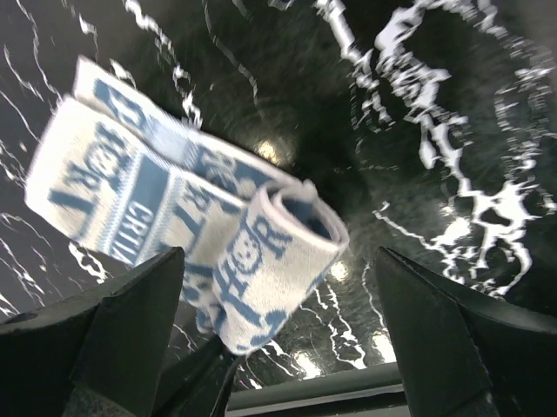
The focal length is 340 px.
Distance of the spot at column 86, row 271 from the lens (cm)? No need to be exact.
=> Approximately 32 cm.
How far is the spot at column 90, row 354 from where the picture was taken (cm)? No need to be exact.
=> Roughly 8 cm from the viewpoint.
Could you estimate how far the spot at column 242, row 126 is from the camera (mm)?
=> Depth: 218 mm.
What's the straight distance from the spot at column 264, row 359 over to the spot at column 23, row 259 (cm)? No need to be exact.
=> Roughly 26 cm in a straight line.
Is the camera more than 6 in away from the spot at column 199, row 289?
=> yes
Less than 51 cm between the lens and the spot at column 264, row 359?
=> yes
